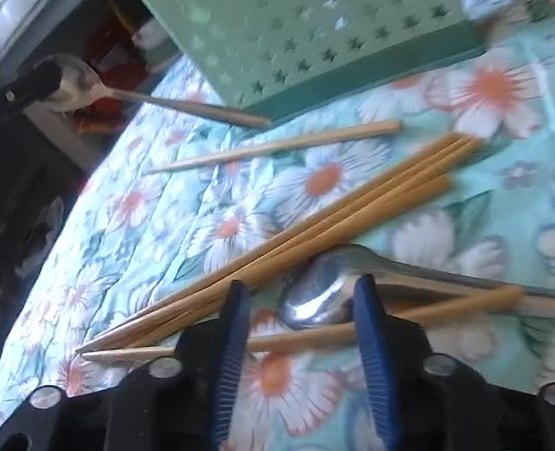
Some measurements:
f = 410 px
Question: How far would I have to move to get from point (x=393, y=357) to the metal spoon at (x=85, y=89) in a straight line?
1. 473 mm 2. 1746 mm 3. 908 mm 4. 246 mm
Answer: 4

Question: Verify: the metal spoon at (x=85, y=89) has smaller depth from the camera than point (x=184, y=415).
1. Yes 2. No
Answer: 2

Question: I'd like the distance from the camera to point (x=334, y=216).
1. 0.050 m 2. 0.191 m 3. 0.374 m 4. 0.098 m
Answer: 2

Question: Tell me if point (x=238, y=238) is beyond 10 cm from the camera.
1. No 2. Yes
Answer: 2

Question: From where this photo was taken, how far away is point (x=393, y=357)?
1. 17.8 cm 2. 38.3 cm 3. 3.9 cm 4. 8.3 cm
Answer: 4

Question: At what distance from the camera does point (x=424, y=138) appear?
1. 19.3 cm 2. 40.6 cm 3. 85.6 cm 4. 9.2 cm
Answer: 1

